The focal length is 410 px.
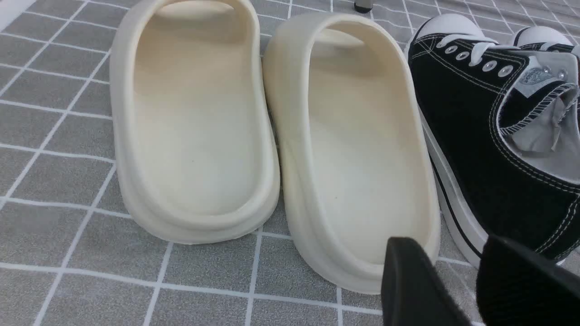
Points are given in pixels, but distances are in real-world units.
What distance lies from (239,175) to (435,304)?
0.559 feet

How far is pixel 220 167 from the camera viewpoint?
0.249m

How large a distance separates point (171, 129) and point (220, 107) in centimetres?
3.9

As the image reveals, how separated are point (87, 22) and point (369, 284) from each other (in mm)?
334

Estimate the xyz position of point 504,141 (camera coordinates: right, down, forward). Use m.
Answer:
(0.126, -0.016, 0.244)

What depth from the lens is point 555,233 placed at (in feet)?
0.708

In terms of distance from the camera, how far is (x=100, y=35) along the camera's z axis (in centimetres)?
36.0

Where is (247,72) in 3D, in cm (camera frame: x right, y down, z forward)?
(-3.2, -6.9, 29.3)

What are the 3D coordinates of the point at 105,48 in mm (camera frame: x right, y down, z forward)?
(-157, -102, 348)

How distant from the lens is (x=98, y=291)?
0.205 meters

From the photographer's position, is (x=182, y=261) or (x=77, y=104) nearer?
(x=182, y=261)

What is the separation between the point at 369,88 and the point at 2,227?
0.847 ft

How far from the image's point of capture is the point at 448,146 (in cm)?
28.3

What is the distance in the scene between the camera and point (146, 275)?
0.706 feet

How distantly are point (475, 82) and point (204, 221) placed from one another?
0.201m

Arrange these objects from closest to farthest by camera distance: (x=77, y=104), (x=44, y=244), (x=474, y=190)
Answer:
(x=44, y=244)
(x=474, y=190)
(x=77, y=104)

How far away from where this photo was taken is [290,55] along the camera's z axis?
28.1 centimetres

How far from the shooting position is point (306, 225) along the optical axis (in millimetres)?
228

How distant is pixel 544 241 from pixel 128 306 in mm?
218

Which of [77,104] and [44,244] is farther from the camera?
[77,104]

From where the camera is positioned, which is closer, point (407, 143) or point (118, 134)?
point (118, 134)

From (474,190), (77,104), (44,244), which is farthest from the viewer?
(77,104)

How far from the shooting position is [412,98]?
0.281 meters
